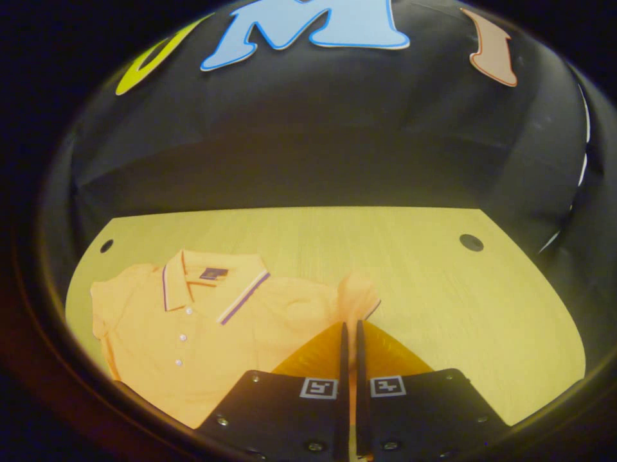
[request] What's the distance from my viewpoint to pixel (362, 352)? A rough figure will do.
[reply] Roughly 4 inches
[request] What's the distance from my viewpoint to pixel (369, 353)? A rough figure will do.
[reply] Roughly 3 inches
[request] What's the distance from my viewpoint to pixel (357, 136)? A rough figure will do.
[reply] Roughly 12 inches
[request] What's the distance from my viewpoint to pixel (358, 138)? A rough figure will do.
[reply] Roughly 12 inches
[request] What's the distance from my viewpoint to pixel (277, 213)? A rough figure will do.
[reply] Roughly 16 inches
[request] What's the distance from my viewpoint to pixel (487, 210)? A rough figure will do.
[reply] Roughly 15 inches
